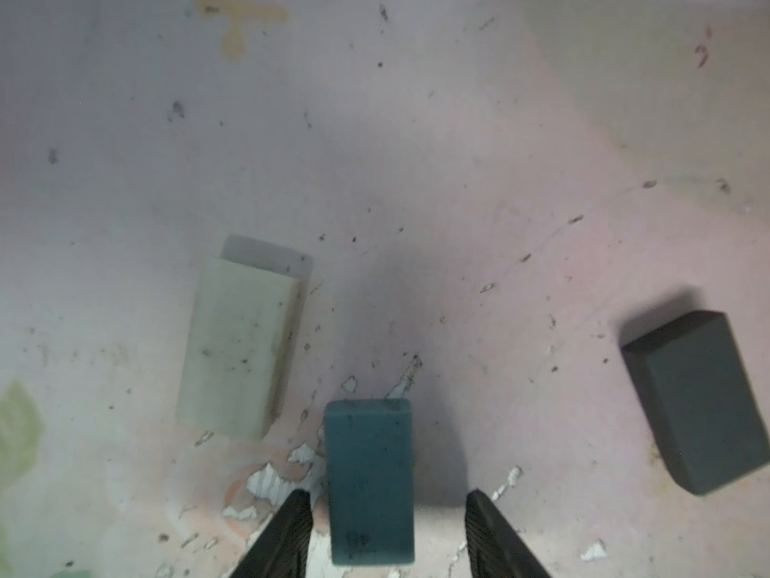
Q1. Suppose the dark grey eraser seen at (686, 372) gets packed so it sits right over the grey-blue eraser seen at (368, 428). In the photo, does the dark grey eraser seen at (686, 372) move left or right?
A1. Left

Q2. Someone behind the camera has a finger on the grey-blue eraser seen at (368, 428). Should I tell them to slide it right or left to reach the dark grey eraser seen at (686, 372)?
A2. Right

